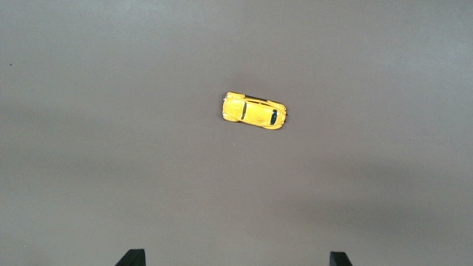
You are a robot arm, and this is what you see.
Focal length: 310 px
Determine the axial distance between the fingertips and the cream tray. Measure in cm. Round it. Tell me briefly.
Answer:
This image doesn't seem to have a cream tray in it.
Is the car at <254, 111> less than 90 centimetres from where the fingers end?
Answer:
yes
